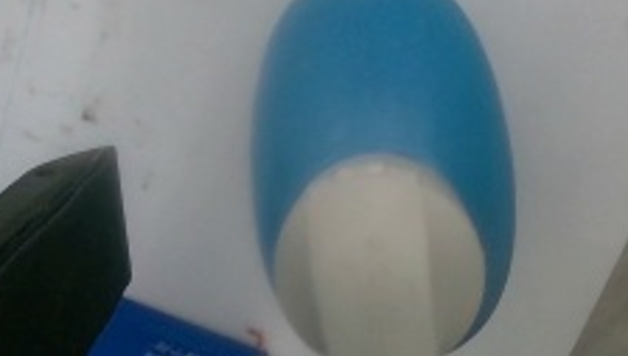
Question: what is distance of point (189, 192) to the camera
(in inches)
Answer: 11.7 inches

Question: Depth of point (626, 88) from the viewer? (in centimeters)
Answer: 25.9 centimeters

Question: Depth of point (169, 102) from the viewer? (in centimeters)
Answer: 28.6 centimeters

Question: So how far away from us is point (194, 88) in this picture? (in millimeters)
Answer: 283 millimeters

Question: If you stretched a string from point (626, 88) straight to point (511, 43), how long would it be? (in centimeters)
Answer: 5.4 centimeters

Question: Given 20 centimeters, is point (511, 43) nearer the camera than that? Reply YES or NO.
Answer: NO

